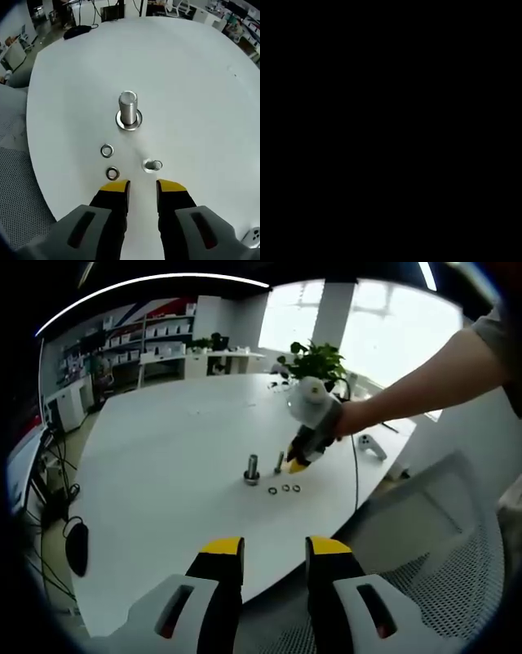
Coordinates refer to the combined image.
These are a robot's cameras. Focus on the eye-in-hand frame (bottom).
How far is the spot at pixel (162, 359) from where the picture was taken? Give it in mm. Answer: 2166 millimetres
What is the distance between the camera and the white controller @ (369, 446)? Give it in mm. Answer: 564 millimetres
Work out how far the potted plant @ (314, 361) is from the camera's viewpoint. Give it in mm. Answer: 874 millimetres
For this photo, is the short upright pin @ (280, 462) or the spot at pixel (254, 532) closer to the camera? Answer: The spot at pixel (254, 532)
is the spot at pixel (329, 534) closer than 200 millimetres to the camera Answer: No
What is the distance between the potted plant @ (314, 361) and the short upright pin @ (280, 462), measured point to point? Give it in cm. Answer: 78.7 centimetres
